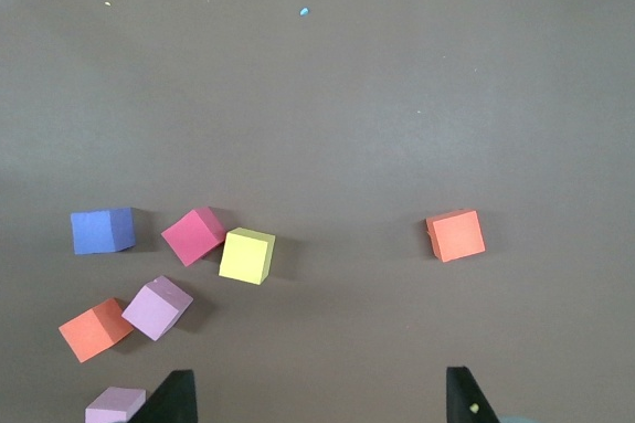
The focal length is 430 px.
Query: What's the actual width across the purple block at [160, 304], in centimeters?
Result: 6.6 centimeters
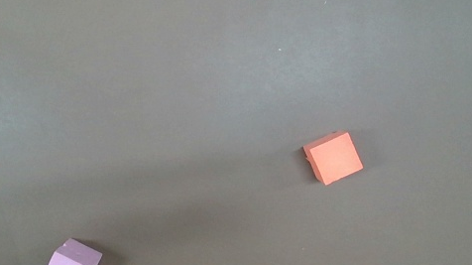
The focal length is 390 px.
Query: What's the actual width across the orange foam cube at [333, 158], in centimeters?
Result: 6.6 centimeters
